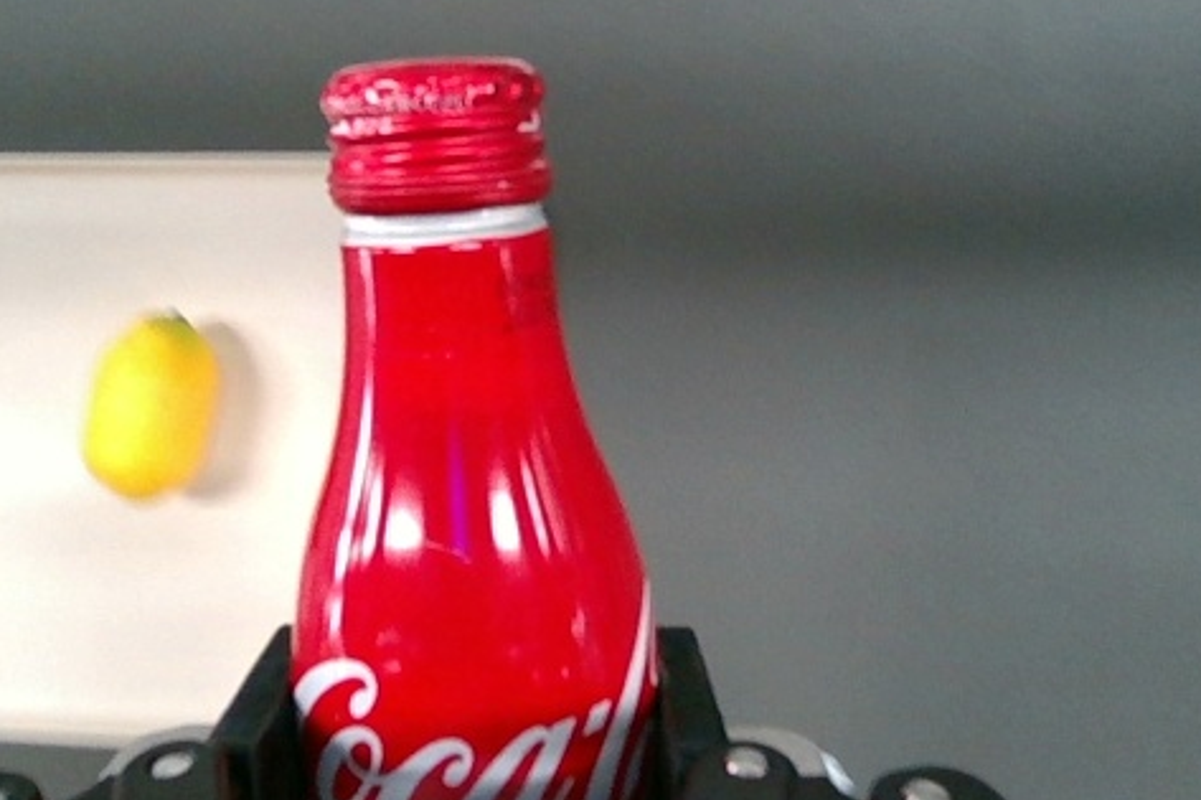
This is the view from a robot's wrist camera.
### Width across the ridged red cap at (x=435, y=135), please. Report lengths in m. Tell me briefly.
It measures about 0.018 m.

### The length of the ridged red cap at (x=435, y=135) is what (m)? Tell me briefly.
I'd put the ridged red cap at (x=435, y=135) at 0.025 m.

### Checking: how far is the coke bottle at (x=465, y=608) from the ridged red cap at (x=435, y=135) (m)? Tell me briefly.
Roughly 0.055 m in a straight line.

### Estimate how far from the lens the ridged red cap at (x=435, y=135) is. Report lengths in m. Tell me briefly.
Looks like 0.112 m.

